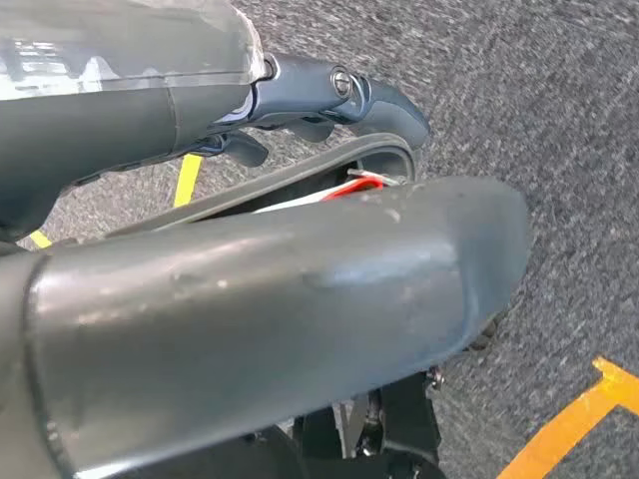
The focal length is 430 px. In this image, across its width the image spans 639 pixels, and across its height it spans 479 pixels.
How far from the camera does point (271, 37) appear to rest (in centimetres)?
40.9

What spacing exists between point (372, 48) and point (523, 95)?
0.128m

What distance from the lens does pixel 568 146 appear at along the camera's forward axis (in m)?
0.320

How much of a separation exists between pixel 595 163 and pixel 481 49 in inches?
4.67

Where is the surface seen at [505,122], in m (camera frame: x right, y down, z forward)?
(0.143, -0.090, 0.335)

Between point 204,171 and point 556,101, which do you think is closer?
point 556,101

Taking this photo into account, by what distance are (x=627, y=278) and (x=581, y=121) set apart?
0.396 feet

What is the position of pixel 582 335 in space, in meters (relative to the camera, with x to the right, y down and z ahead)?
(0.208, 0.076, 0.343)

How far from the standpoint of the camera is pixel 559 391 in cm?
36.0

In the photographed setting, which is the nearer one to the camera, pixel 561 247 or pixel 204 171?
pixel 561 247

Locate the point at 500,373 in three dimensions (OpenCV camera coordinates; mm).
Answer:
(158, 117, 379)

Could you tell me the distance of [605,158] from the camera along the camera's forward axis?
31.1 centimetres

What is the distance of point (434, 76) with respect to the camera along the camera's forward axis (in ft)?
1.152

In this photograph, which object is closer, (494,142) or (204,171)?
(494,142)

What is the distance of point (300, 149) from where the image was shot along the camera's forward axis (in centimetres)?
42.2

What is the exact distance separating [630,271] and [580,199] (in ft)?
0.210

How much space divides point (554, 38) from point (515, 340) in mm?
236

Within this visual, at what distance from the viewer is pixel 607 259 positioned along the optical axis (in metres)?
0.324

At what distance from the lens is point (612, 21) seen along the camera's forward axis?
29.3 centimetres

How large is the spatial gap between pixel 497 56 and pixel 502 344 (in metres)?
0.234

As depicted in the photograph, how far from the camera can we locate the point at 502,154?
0.341m
